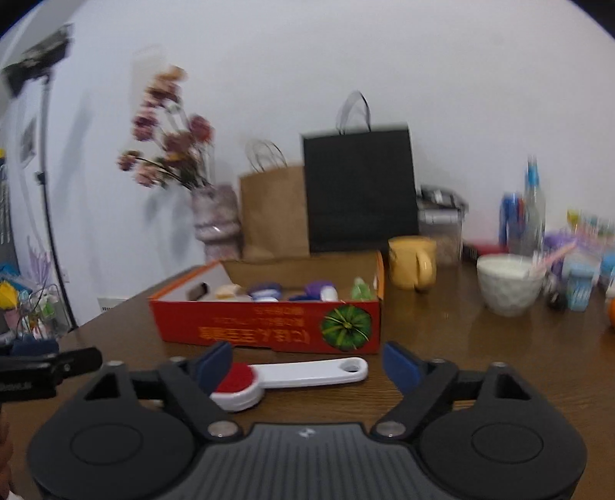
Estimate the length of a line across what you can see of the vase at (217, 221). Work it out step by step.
Physical size: about 12.5 cm
Endpoints: (194, 225), (239, 219)
Apparent size = sqrt((239 - 194)^2 + (225 - 219)^2) = 45 px
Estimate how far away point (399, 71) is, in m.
0.570
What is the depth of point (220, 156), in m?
0.779
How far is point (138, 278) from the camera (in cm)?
104.2
